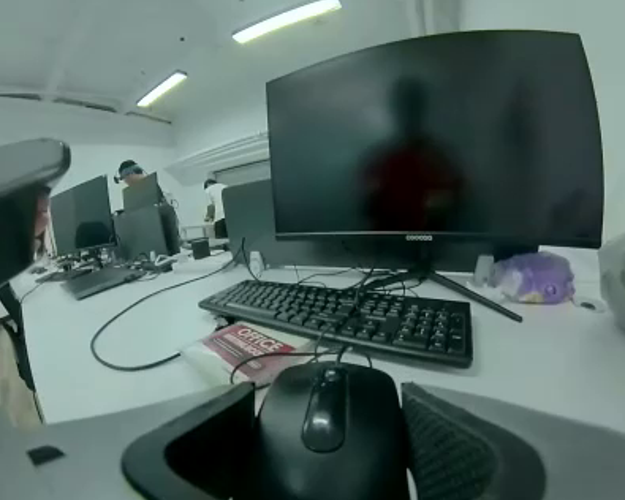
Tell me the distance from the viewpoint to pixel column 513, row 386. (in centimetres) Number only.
17.0
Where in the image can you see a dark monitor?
column 434, row 155
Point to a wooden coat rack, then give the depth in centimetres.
not in frame
